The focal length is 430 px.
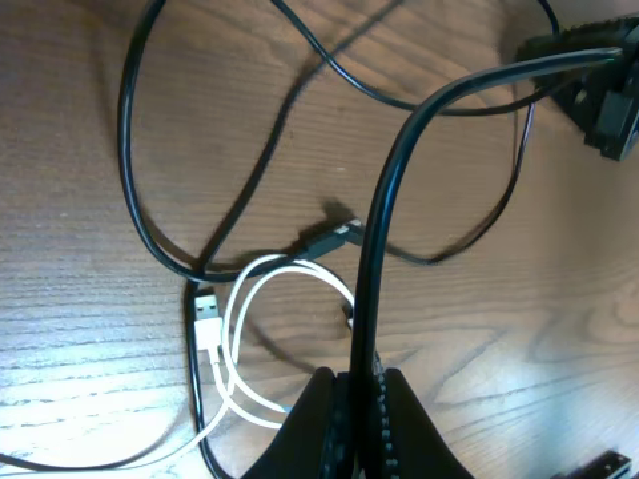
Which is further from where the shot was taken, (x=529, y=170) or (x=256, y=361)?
(x=529, y=170)

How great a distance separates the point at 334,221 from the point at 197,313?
0.314 ft

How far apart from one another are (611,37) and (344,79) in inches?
6.64

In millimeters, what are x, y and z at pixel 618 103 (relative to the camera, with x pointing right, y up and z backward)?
(183, 84, -247)

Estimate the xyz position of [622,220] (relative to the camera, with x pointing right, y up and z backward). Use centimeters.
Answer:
(35.9, 2.3, -47.7)

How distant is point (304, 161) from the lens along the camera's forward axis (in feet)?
0.83

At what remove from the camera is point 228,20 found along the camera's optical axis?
223 mm

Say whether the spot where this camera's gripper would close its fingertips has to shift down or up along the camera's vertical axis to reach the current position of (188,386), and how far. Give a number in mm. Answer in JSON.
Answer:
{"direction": "down", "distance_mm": 43}

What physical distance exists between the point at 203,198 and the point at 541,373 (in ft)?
1.23

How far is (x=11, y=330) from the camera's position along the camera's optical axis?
19.1cm

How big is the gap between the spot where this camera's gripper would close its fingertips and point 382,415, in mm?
23

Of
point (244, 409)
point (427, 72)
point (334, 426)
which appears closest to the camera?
point (334, 426)

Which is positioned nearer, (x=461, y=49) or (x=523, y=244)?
(x=461, y=49)

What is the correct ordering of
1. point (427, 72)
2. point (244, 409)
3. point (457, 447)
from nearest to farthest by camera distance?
point (244, 409)
point (427, 72)
point (457, 447)

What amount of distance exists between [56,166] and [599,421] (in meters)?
0.61

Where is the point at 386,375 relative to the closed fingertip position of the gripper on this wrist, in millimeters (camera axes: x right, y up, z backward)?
(5, 6, 9)

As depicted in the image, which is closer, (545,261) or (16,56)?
(16,56)

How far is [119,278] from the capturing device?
21.0 centimetres

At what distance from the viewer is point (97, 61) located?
197 mm

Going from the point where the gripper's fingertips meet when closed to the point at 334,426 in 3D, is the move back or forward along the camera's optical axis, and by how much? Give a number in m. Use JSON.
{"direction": "back", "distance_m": 0.024}

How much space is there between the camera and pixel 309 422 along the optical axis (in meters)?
0.07

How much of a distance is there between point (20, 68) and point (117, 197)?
0.199 feet

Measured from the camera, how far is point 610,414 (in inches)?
20.23

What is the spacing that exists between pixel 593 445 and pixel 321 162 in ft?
1.67

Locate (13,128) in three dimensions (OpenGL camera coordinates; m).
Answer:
(-0.122, 0.045, -0.185)

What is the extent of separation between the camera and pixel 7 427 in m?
0.19

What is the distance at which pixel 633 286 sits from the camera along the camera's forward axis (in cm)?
51.2
